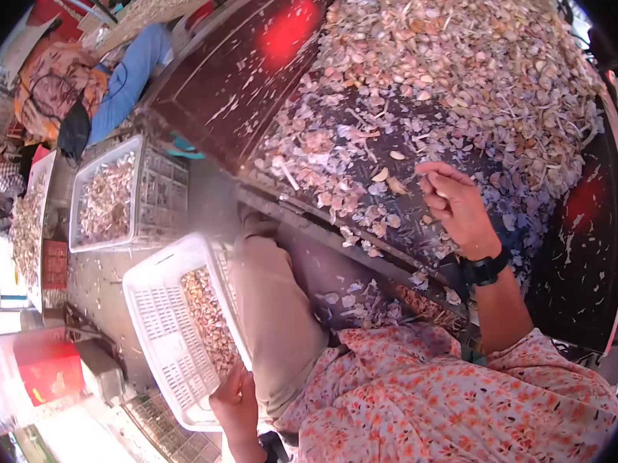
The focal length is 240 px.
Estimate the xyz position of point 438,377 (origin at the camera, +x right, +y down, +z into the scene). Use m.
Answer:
(0.149, 0.164, 0.203)

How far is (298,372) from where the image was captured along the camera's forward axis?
34.4 centimetres

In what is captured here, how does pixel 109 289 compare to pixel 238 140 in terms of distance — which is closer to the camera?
pixel 238 140

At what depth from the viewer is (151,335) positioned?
1.872 feet

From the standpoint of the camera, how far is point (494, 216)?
0.347m

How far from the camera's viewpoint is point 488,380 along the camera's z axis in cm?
16.1

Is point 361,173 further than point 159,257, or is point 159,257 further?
point 159,257

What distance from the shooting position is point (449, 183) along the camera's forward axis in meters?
0.254

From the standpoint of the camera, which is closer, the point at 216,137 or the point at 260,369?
the point at 216,137

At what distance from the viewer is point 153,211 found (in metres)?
0.676

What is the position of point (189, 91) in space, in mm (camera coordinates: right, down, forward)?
(-140, -169, 219)

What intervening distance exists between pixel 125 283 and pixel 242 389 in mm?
561

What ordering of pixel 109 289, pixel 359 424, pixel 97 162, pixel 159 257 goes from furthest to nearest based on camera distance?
1. pixel 109 289
2. pixel 97 162
3. pixel 159 257
4. pixel 359 424

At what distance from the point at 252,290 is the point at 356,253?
0.579 ft

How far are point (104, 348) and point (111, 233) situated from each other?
89.8cm

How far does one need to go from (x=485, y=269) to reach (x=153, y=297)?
0.881 meters

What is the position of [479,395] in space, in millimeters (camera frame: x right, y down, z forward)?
(174, 161, 148)

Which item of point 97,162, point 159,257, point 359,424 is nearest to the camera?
point 359,424

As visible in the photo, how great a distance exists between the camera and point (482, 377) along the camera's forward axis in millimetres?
167

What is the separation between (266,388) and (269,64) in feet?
1.776

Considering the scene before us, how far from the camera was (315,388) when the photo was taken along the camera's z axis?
30.2 centimetres

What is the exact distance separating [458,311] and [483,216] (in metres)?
0.199

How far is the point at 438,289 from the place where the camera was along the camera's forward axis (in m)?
0.349
